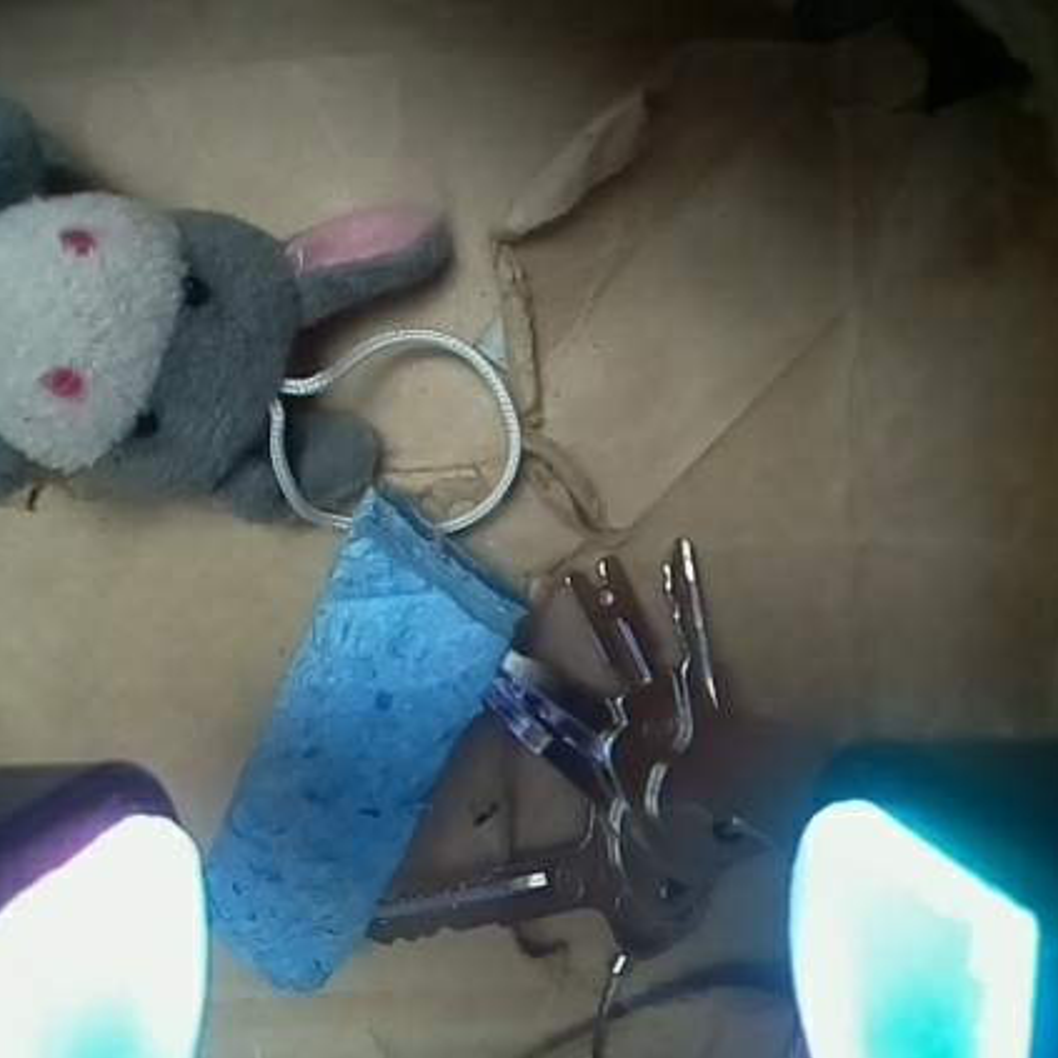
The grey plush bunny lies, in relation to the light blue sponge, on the left side of it in the image.
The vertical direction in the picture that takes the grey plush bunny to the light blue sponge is down.
